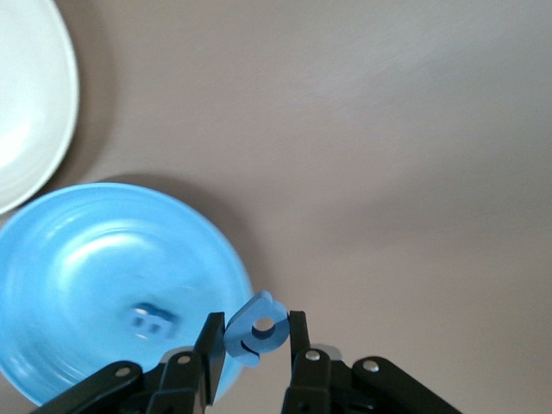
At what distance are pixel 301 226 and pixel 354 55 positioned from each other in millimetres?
131

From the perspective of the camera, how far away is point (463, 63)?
24.1 centimetres

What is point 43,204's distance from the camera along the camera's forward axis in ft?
0.749

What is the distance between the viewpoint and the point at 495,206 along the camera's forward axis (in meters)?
0.264

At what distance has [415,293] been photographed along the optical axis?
276 millimetres

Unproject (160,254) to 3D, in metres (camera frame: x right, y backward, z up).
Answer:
(-0.091, -0.258, -0.035)

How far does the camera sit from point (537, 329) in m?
0.287

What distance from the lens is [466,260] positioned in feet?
0.892

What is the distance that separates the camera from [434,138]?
9.89 inches

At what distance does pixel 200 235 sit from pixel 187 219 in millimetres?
15

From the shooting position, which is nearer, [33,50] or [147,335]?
[33,50]

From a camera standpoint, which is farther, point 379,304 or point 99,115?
point 379,304

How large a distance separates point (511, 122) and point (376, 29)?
0.125 metres

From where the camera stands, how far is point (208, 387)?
123mm

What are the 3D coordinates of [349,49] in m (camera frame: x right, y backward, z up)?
(0.051, -0.237, 0.113)

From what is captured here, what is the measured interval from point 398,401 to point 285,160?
0.185m
